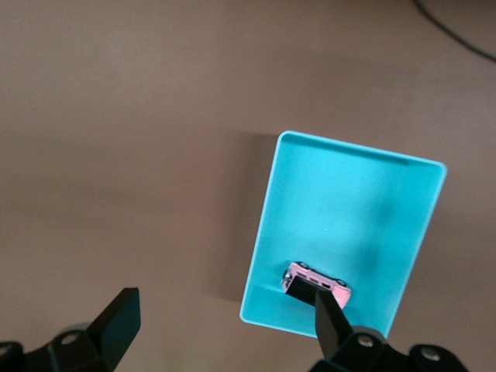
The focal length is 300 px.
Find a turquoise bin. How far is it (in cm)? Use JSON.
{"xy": [349, 207], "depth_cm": 51.5}
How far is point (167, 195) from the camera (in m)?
0.55
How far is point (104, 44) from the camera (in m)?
0.50
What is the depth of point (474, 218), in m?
0.50
